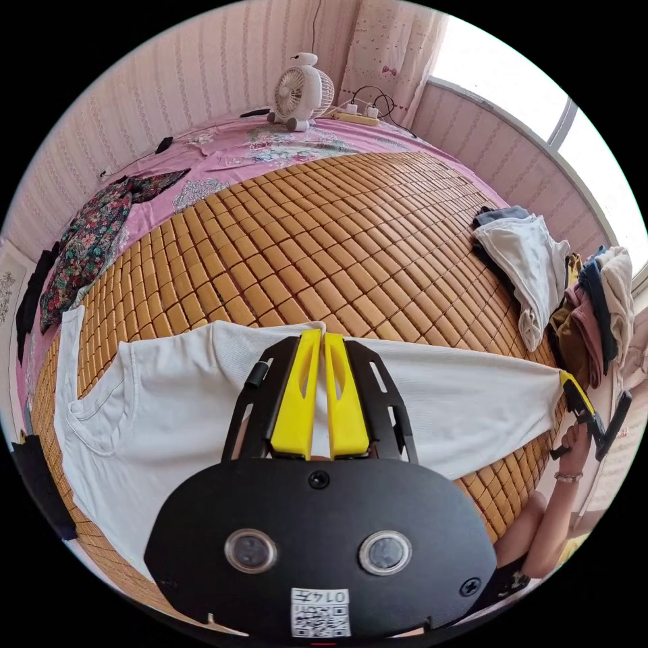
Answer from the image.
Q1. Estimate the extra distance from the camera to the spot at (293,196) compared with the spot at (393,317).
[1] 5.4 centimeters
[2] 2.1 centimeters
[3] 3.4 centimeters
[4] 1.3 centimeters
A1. 1

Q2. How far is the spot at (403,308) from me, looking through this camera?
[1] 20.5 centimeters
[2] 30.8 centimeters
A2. 1

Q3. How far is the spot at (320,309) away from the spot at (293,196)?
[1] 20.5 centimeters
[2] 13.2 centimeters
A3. 1

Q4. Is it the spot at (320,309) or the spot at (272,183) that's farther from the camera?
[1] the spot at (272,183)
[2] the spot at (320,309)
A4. 1

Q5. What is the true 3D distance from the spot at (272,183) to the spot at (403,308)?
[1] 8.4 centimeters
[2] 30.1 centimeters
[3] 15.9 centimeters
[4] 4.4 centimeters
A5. 2

